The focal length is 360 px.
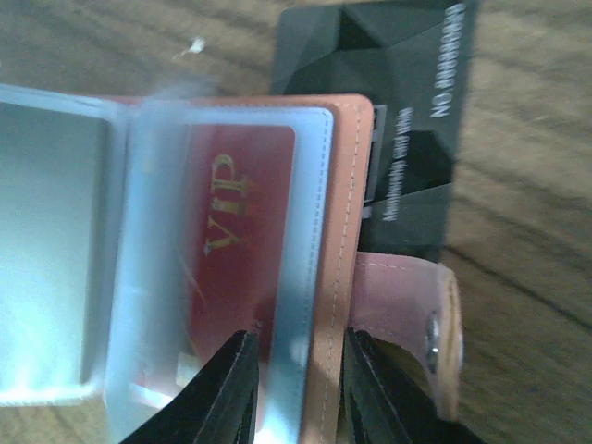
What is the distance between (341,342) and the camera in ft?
0.295

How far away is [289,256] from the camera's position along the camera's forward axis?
9.3 cm

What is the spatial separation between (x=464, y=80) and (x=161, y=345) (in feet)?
0.364

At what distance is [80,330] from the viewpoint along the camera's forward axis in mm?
116

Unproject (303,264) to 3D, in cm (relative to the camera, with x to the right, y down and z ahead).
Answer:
(0.2, 1.1, 9.1)

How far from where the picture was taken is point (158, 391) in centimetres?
11.0

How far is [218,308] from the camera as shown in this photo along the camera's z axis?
0.101 metres

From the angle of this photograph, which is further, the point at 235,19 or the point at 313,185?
the point at 235,19

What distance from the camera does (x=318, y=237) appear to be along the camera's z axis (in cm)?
9.0

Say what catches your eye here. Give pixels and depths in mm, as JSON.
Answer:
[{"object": "black card", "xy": [407, 111], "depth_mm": 92}]

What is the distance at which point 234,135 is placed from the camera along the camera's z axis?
9.9cm

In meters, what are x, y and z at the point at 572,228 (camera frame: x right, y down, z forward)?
(0.061, 0.001, 0.079)

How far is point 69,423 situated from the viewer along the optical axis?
5.66 inches

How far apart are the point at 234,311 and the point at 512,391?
71mm

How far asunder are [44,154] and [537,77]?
0.130 m

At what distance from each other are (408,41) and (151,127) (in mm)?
77

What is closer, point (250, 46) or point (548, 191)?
point (548, 191)
